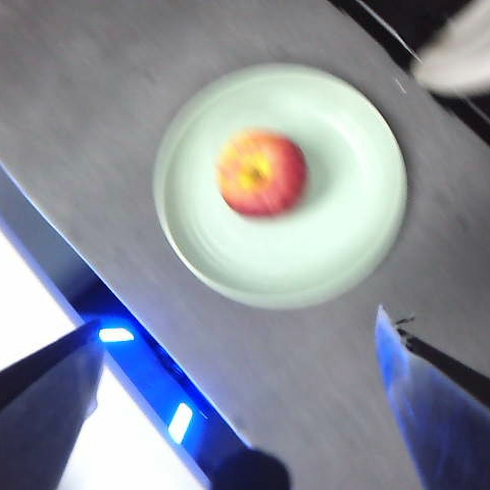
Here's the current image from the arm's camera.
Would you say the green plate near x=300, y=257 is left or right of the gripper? Right.
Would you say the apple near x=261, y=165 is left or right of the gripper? Right.
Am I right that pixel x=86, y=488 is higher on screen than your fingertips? No.
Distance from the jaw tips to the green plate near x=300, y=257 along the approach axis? 0.239 meters.
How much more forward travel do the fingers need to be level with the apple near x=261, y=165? 0.212 meters.
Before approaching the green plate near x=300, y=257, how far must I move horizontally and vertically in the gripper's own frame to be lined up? 0.048 meters right and 0.078 meters down.
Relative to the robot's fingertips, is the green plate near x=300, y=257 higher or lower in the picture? Higher.
